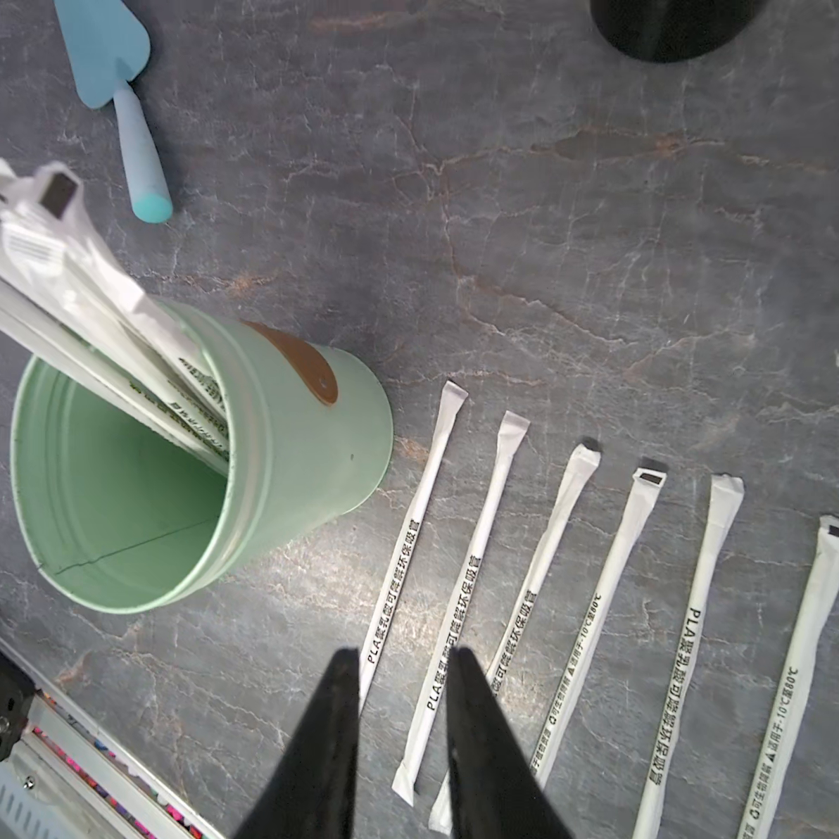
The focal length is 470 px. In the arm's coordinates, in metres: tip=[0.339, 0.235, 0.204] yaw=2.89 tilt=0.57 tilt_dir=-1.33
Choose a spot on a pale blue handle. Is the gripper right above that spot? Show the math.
Pale blue handle: at (148, 188)
Going straight down, the gripper lands at: (493, 516)
Offset right in the picture ≈ -0.228 m
Offset up in the picture ≈ 0.197 m
Picture right, in the arm's axes = (cos(yaw), sin(yaw)) = (cos(2.89), sin(2.89)) = (-0.969, 0.249)
Picture up, in the arm's axes = (-sin(yaw), cos(yaw)) = (-0.249, -0.969)
Move = offset right * picture right + offset up * picture up = -0.228 * (-0.969, 0.249) + 0.197 * (-0.249, -0.969) = (0.172, -0.248) m
New position = tip + move = (0.339, 0.235) + (0.172, -0.248) = (0.511, -0.013) m
Distance to move = sqrt(0.172^2 + (-0.248)^2) = 0.302 m
Lined up (within 0.02 m)? 0.302 >= 0.02, so no
